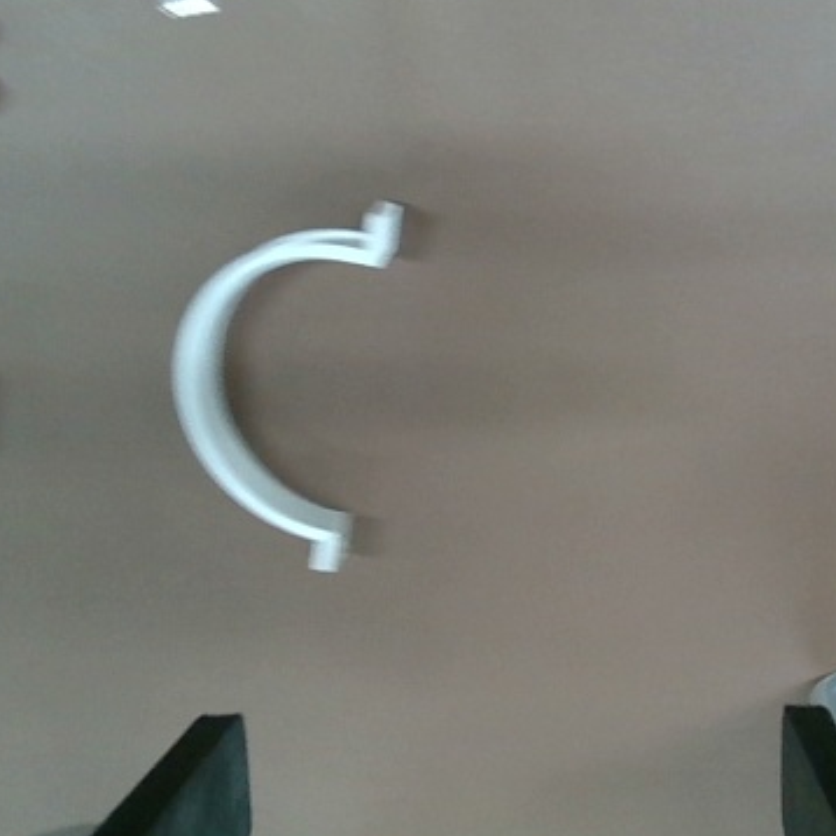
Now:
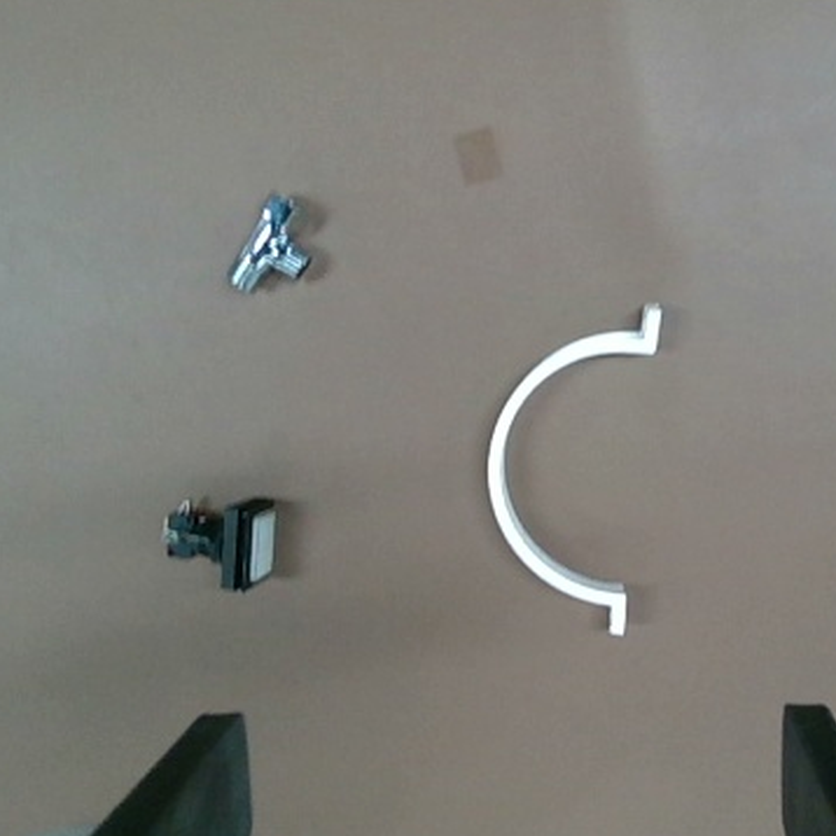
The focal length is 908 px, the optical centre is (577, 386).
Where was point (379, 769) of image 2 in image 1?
[75, 659]
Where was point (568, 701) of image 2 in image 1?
[278, 625]
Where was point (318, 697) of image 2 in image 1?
[7, 580]
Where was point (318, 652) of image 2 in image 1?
[4, 536]
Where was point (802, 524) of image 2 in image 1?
[554, 482]
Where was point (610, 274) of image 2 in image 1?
[343, 153]
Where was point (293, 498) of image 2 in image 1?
out of view
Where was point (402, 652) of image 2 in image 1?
[96, 549]
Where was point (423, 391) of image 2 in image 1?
[112, 266]
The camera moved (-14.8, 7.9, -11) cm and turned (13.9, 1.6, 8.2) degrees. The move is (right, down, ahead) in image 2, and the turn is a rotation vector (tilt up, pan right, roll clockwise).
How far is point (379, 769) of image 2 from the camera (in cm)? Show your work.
Match in image 1: (75, 659)
Lens distortion: small
With the camera's turn undone = (75, 659) rotated by (-13.9, -1.6, -8.2) degrees = (43, 1016)
Disparity in x = 43 − 379 = -336 px
Pixels from centre = 43 − 577 = -534 px
Depth = (focal length × move right − pixels from centre × move ahead) / disparity = (908 × (-14.8) − (-534) × (-11)) / (-336) = (-13438.4 − 5874) / (-336) = -19312.4 / (-336) = 57.5 cm
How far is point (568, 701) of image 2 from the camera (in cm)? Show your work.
Match in image 1: (278, 625)
Lens distortion: small
With the camera's turn undone = (278, 625) rotated by (-13.9, -1.6, -8.2) degrees = (274, 935)
Disparity in x = 274 − 568 = -294 px
Pixels from centre = 274 − 577 = -303 px
Depth = (focal length × move right − pixels from centre × move ahead) / disparity = (908 × (-14.8) − (-303) × (-11)) / (-294) = (-13438.4 − 3333) / (-294) = -16771.4 / (-294) = 57.0 cm
